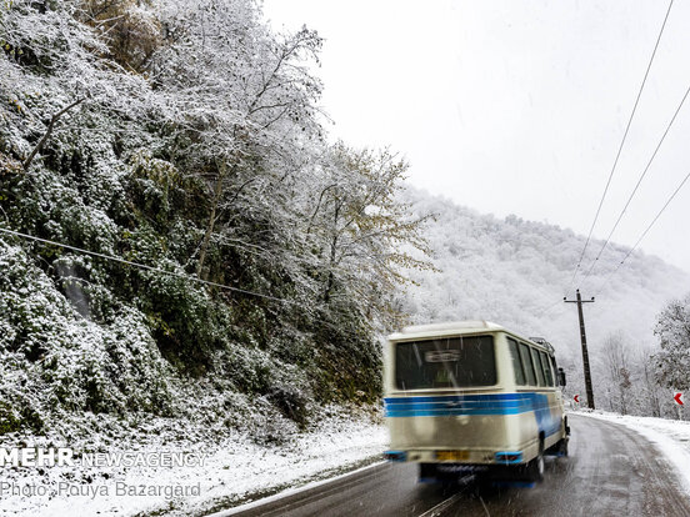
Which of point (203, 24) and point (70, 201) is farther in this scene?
point (203, 24)

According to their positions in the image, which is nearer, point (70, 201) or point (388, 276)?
point (70, 201)

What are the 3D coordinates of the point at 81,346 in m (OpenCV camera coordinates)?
(-4.79, 1.61, 8.13)

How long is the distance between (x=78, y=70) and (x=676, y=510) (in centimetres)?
1315

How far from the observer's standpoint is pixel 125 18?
49.0 feet

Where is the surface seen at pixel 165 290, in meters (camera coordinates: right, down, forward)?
(-4.27, 0.76, 10.57)

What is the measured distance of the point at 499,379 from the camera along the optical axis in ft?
22.7

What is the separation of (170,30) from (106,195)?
7.50m

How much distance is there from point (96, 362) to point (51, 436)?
150cm

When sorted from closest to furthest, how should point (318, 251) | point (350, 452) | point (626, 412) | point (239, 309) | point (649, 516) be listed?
point (649, 516), point (350, 452), point (239, 309), point (318, 251), point (626, 412)

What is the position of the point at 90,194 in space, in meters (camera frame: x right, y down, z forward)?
(-5.96, -1.51, 10.46)

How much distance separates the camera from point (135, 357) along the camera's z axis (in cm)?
919

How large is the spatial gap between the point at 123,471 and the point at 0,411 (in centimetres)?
202

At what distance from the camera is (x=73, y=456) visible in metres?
7.00

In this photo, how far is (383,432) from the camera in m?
16.0

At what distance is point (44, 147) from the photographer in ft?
32.5

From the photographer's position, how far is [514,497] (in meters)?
6.79

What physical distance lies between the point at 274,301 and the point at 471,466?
10.6m

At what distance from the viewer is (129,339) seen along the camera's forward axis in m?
9.26

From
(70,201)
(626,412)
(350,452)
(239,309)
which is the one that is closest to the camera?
(70,201)

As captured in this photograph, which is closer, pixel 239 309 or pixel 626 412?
pixel 239 309

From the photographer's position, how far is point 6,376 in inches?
274

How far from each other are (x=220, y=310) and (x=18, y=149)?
6.13 metres
